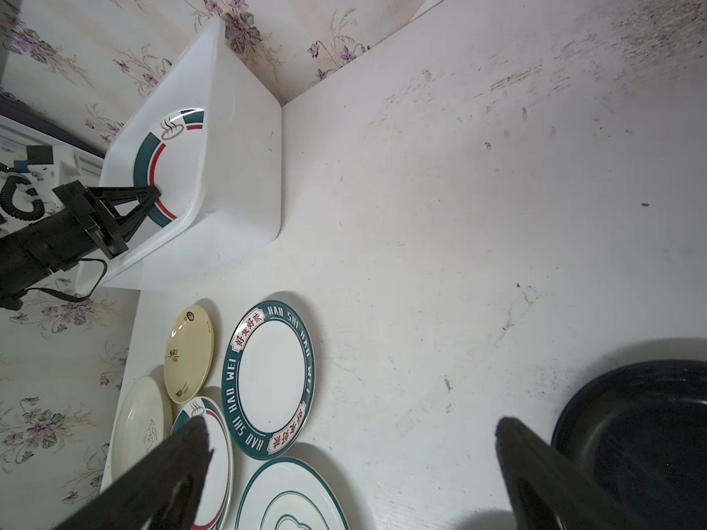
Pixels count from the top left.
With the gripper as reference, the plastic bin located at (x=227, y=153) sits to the left.
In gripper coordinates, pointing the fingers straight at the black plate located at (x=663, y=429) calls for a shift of 7.8 inches right and 3.3 inches down.
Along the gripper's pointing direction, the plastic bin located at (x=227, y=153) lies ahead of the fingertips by 12.8 inches.
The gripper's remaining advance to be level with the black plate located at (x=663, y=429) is 2.5 inches.
